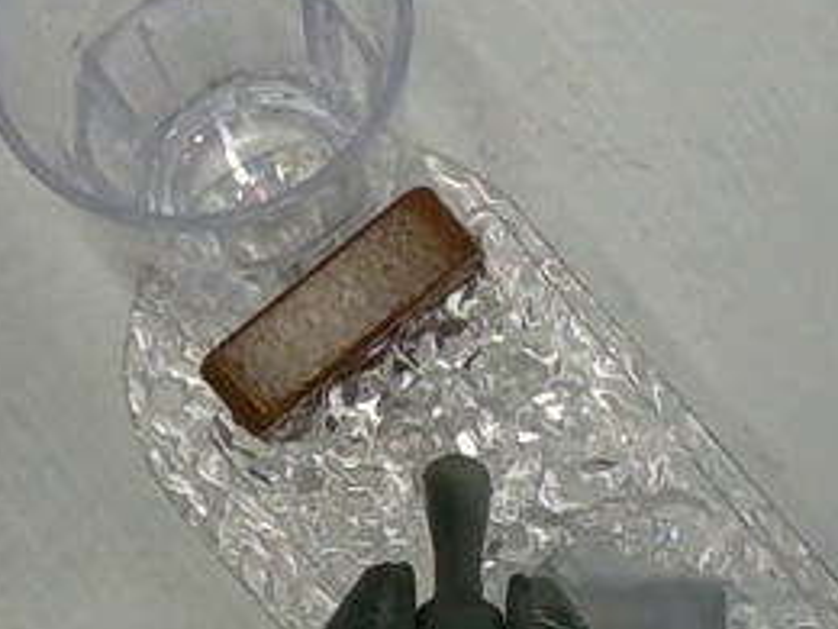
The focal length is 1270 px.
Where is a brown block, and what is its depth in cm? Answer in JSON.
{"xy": [343, 308], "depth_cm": 24.9}
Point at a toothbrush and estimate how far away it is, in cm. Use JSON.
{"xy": [459, 517], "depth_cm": 13.9}
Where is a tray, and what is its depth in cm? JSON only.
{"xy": [594, 401], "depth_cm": 33.4}
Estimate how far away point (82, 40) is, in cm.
27.2
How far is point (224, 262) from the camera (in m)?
0.317
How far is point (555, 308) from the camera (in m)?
0.335
